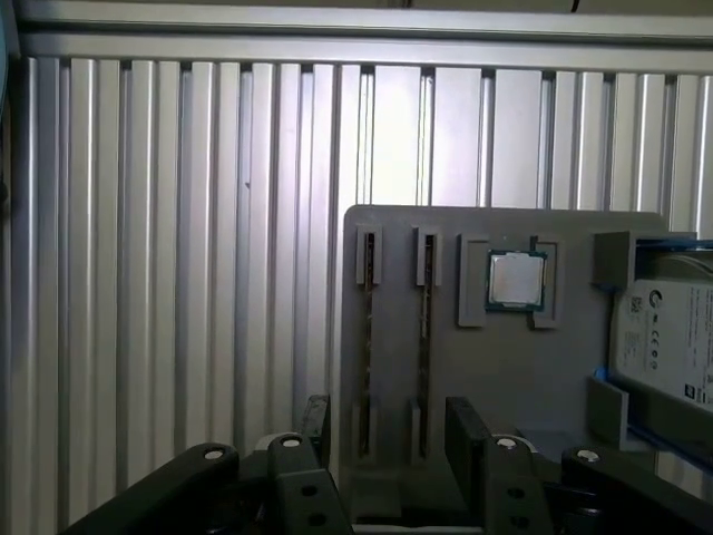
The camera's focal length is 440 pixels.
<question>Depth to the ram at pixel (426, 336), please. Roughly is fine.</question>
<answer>11 in</answer>
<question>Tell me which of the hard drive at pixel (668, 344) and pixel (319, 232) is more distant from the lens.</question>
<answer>pixel (319, 232)</answer>
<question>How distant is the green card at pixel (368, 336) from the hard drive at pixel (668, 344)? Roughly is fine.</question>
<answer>6 in</answer>
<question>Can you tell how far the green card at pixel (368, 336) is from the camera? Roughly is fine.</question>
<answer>11 in</answer>
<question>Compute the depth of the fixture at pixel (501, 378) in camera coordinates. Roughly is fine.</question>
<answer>11 in</answer>
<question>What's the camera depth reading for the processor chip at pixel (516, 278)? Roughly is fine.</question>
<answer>11 in</answer>
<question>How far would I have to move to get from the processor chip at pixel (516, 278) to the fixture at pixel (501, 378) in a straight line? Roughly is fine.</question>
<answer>3 in</answer>
